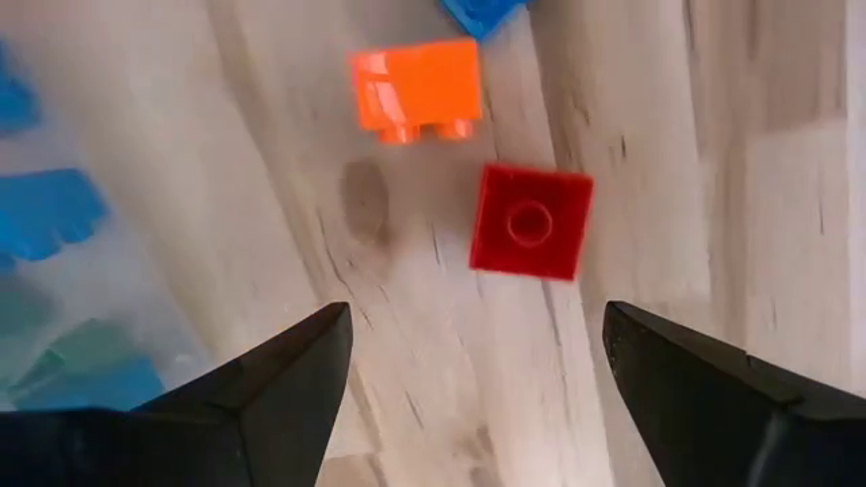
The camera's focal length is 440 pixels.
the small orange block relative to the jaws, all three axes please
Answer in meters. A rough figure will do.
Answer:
Getting the fingertips onto the small orange block requires moving 0.02m left, 0.06m up and 0.02m forward.
